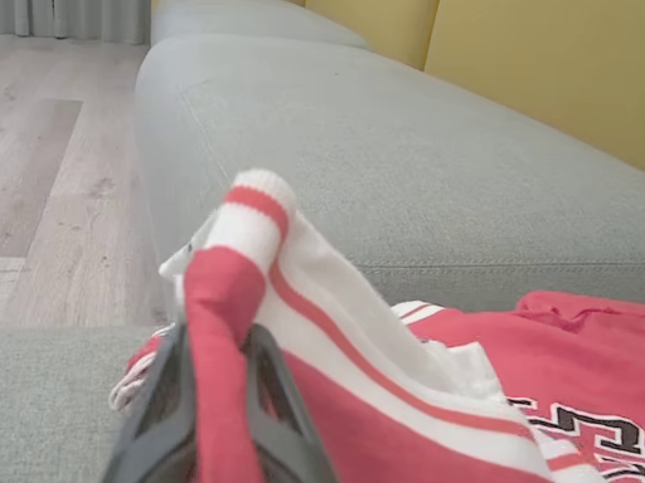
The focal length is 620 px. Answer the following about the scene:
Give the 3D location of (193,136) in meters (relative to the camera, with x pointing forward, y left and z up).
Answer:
(0.757, 0.160, 0.130)

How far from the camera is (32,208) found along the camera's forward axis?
4.011ft

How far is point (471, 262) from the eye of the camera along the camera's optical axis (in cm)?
52.0

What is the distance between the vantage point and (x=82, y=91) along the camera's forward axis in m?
2.18

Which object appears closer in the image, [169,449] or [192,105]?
[169,449]

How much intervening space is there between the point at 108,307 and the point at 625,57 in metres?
0.83

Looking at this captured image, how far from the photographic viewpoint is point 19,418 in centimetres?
21.4

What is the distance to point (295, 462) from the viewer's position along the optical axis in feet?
0.24

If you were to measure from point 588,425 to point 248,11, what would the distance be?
1920 mm

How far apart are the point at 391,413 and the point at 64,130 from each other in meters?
1.82

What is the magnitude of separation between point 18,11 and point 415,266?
3.27 m

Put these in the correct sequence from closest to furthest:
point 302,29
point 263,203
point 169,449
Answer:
1. point 169,449
2. point 263,203
3. point 302,29

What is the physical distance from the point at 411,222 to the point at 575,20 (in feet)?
2.29

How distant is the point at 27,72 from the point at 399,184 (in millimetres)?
2223

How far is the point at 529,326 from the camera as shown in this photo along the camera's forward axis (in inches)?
12.16

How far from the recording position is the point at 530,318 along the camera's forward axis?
0.32 metres

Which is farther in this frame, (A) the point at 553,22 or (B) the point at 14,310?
(A) the point at 553,22

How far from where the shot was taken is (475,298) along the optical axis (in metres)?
0.52

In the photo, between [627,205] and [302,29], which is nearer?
[627,205]

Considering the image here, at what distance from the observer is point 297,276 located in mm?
122

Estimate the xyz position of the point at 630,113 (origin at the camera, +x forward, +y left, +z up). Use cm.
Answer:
(93.1, -41.3, 17.2)

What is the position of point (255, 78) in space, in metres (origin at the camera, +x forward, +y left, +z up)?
(0.911, 0.101, 0.236)

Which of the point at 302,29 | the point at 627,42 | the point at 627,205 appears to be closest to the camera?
the point at 627,205
